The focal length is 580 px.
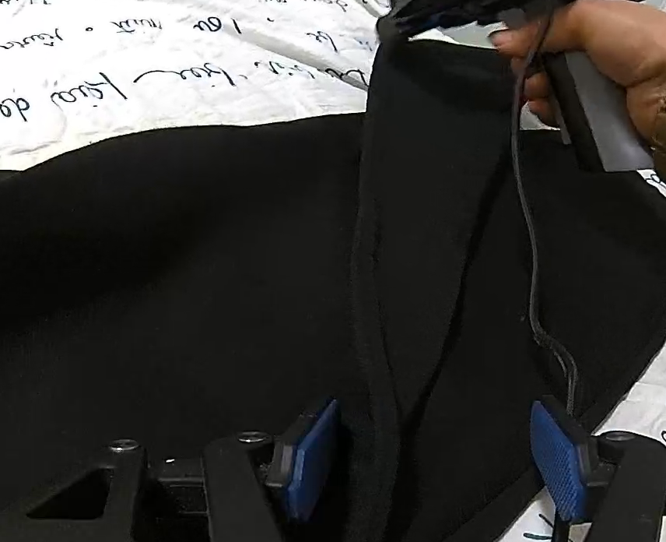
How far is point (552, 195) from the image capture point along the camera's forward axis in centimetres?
28.0

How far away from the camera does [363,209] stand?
0.745ft

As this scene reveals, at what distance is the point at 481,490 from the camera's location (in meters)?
0.16

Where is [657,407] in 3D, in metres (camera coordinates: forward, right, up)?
(0.200, 0.126, -0.055)

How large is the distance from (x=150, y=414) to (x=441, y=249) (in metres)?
0.13

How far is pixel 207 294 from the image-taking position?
0.596ft

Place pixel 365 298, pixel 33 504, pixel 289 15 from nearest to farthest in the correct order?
pixel 33 504
pixel 365 298
pixel 289 15

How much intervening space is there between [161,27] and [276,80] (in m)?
0.09

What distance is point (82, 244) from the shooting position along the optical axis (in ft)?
0.52

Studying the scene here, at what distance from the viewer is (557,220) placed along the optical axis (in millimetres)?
266

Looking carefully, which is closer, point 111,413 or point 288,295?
point 111,413

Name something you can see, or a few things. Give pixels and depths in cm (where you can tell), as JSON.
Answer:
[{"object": "white quilt", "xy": [54, 8], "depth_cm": 30.4}, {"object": "pants", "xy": [92, 312], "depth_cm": 15.7}, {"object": "thin black cable", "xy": [532, 234]}]

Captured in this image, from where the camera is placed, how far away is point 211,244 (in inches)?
7.56

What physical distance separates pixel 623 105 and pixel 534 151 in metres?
0.07

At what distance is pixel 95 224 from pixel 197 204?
3.9cm

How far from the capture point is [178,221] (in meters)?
0.18

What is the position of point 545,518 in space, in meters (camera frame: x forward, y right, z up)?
(0.150, 0.059, -0.072)

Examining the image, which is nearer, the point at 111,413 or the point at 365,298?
the point at 111,413
